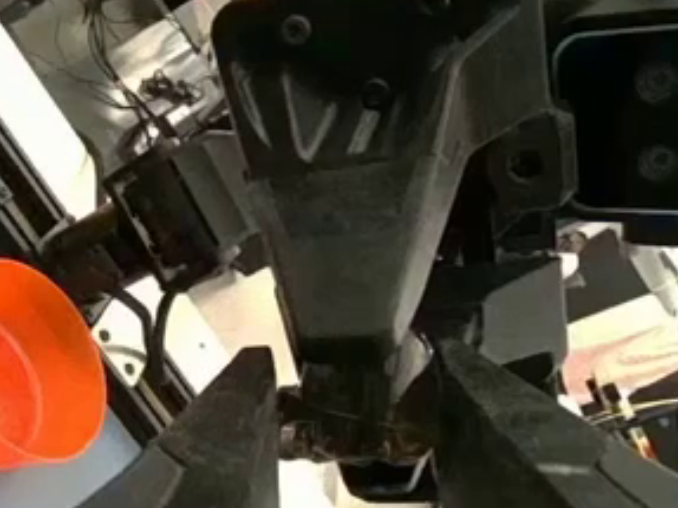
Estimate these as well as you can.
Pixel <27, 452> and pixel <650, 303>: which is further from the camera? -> Pixel <650, 303>
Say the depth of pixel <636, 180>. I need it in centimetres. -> About 18.1 cm
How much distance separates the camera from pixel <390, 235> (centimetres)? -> About 11.5 cm
